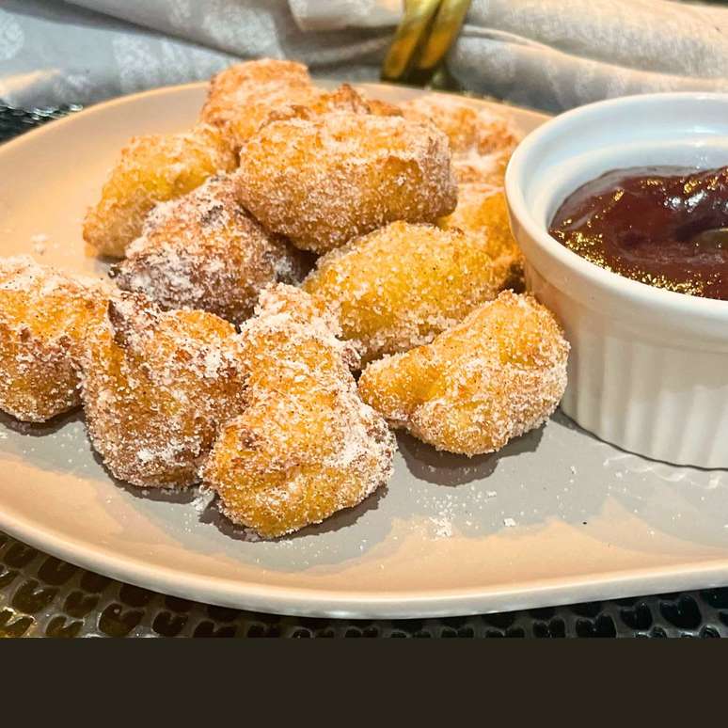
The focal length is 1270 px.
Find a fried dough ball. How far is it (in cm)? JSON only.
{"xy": [297, 424], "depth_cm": 25.2}
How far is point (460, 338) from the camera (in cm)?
27.3
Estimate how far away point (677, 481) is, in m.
0.278
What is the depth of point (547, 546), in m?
0.260
